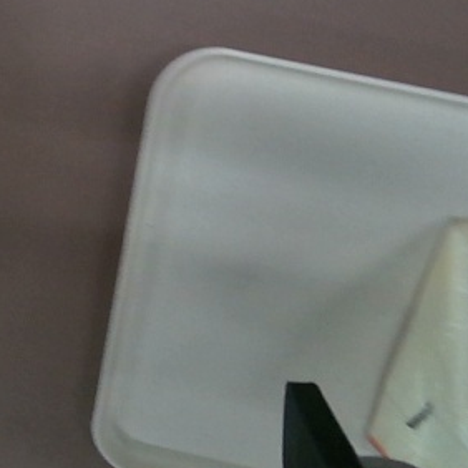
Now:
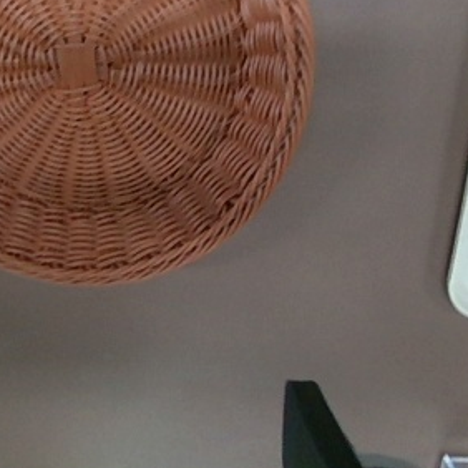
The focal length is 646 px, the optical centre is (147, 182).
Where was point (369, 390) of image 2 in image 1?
out of view
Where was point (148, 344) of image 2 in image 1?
out of view
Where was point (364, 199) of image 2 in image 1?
[1, 296]
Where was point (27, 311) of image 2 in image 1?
out of view
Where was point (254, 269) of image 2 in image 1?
out of view
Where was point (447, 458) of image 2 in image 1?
out of view
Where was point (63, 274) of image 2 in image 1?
out of view
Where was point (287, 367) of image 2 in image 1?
out of view
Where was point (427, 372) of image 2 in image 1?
out of view
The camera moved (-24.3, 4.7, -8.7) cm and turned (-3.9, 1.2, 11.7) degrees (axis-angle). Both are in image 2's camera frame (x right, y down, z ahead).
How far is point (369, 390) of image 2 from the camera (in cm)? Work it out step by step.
Match in image 1: out of view, so can't triangulate
Depth ≈ 54.1 cm
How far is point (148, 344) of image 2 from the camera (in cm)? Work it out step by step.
Match in image 1: out of view, so can't triangulate
Depth ≈ 53.5 cm
